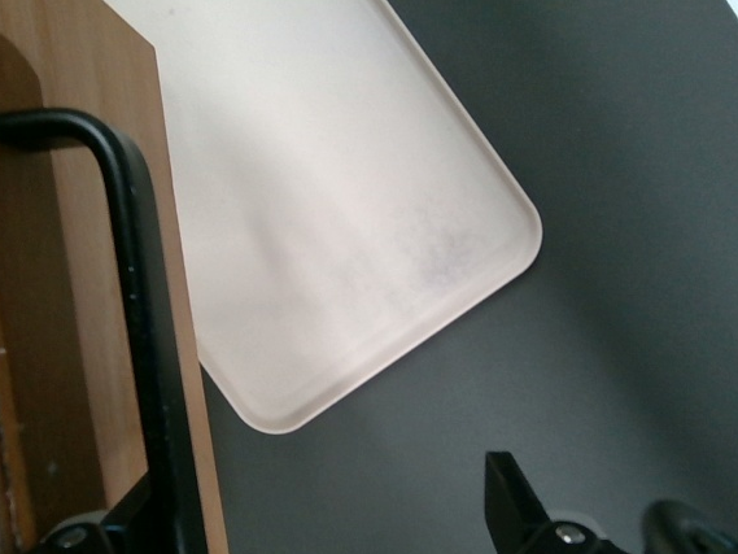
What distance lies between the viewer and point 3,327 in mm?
112

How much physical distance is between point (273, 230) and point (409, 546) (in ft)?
0.878

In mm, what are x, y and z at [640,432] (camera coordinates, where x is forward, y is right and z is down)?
(368, 201, 116)

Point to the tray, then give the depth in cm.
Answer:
(332, 210), 37.5 cm

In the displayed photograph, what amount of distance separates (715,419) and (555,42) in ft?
0.978

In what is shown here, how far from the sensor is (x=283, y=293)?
380mm

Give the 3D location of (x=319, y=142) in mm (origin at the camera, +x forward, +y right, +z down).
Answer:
(373, -37, -100)

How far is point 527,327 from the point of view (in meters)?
0.370

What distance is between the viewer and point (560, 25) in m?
0.357

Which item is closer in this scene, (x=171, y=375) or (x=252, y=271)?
(x=171, y=375)

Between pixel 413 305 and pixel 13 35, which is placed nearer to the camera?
pixel 13 35

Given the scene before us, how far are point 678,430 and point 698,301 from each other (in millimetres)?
96

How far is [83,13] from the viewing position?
166 millimetres

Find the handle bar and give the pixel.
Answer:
(152, 367)

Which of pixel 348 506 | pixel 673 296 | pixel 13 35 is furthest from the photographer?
pixel 348 506

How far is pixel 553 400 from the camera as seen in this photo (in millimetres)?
371

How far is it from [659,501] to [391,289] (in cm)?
25.3

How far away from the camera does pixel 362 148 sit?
0.371 m

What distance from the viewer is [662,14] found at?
352 mm
